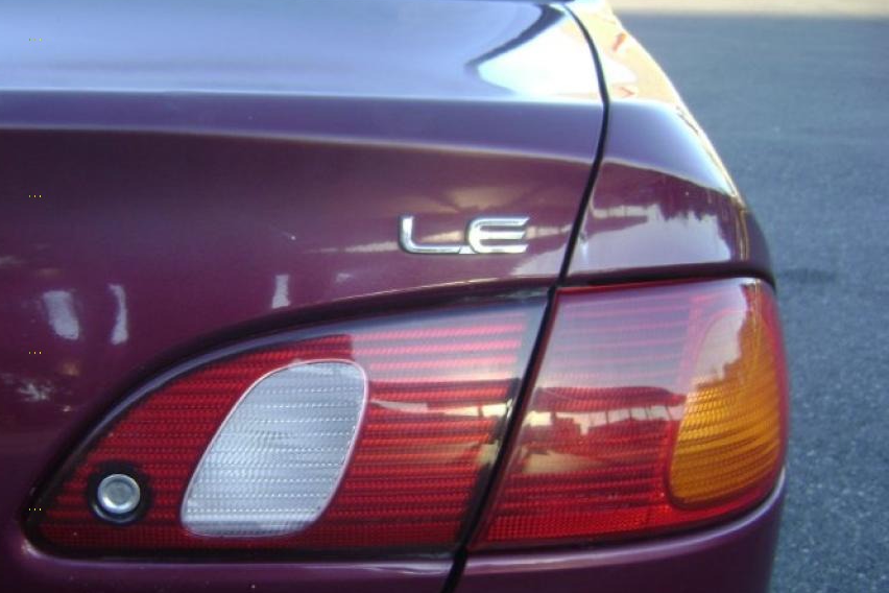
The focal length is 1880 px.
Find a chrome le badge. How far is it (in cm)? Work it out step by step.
Location: (475, 237)
Opposite edges: (400, 240), (525, 235)
Size in pixels = sqrt((525 - 400)^2 + (240 - 235)^2) = 125 px
True size ≈ 7.2 cm
Depth = focal length * true size / size in pixels = 1880 * 7.2 / 125 = 108.3 cm
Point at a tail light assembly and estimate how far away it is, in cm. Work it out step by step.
Location: (445, 433)
Opposite edges: (44, 492), (787, 385)
Size in pixels = sqrt((787 - 44)^2 + (492 - 385)^2) = 751 px
True size ≈ 44.1 cm
Depth = focal length * true size / size in pixels = 1880 * 44.1 / 751 = 110.4 cm
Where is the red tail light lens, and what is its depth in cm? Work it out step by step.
Location: (298, 449)
Opposite edges: (29, 518), (517, 385)
Size in pixels = sqrt((517 - 29)^2 + (518 - 385)^2) = 506 px
True size ≈ 29.5 cm
Depth = focal length * true size / size in pixels = 1880 * 29.5 / 506 = 109.6 cm
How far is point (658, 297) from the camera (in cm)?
110.6
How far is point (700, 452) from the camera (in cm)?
114.0
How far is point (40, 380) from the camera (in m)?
1.07
